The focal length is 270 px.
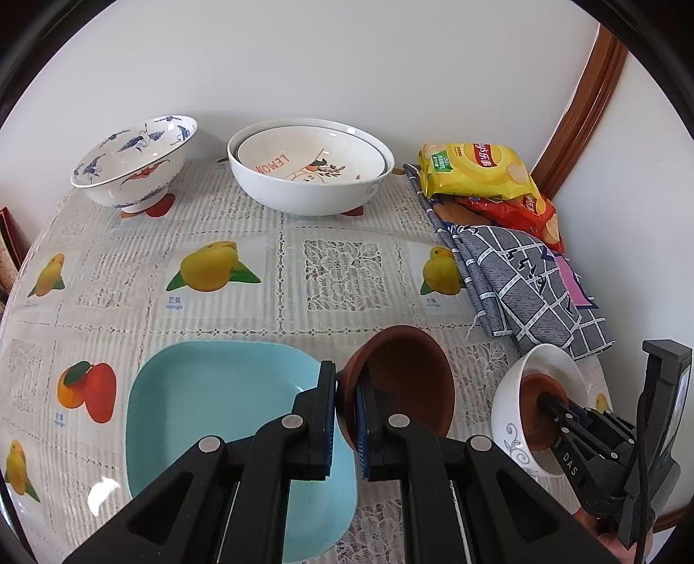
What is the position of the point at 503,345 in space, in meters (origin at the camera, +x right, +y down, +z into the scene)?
(0.173, 0.047, 0.248)

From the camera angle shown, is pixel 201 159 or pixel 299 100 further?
pixel 201 159

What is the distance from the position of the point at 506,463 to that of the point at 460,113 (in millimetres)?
502

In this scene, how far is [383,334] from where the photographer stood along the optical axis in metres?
0.12

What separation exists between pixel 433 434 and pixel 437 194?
0.39 meters

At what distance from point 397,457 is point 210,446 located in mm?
55

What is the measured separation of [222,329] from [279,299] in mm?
56

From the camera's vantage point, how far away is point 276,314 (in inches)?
8.68

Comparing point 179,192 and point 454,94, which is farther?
point 454,94

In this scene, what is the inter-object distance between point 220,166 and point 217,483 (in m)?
0.40

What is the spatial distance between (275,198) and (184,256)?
0.11 metres

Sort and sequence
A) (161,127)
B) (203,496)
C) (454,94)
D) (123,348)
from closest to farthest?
(203,496), (123,348), (161,127), (454,94)

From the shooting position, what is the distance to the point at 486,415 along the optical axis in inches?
8.09

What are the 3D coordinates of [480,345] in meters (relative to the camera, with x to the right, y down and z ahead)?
(0.140, 0.044, 0.243)

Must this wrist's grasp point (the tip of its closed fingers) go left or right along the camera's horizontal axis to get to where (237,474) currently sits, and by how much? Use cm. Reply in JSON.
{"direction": "left", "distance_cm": 3.1}

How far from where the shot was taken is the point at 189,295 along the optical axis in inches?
8.24

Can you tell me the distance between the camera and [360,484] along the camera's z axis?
160mm

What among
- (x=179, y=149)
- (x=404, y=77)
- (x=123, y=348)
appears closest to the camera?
(x=123, y=348)

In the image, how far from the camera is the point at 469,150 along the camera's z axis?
0.32m

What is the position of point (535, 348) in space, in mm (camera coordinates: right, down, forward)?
(166, 40, 183)

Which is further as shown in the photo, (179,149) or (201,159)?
(201,159)

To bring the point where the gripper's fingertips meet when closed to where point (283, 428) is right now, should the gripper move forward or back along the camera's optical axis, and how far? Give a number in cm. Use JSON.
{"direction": "back", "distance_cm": 5.7}

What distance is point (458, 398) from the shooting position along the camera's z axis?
0.689 feet

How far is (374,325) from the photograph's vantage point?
0.767ft

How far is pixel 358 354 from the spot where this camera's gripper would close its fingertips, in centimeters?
2.5

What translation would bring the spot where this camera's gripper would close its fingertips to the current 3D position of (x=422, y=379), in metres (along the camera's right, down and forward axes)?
(0.043, 0.007, 0.005)

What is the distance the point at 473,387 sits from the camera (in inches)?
8.63
